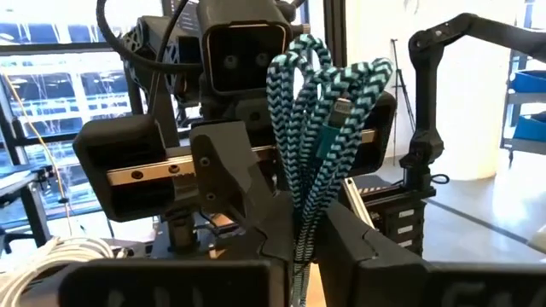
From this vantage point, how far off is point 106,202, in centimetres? About 15.5 centimetres.
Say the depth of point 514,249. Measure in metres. About 1.783 metres.
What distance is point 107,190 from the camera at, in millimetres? About 153 millimetres.
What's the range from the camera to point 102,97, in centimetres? About 287.5 centimetres.
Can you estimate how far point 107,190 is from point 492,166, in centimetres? About 373.2 centimetres.
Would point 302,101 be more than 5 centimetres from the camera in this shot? Yes.
